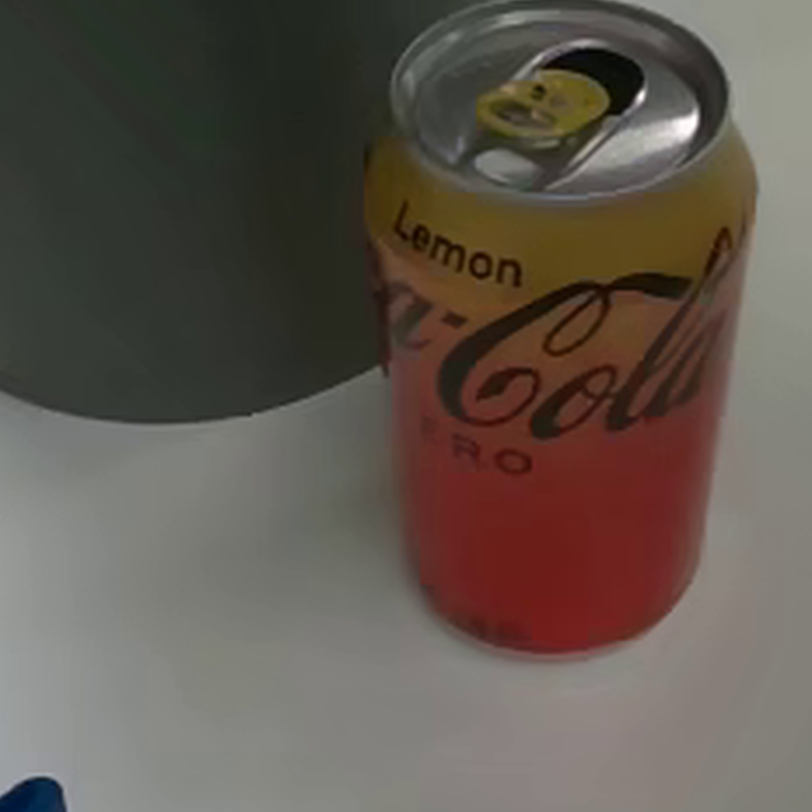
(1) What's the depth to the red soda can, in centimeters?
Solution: Roughly 20.1 cm from the viewpoint.
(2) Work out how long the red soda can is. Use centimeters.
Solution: close to 12.7 cm
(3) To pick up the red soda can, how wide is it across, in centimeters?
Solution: 5.8 cm or so.
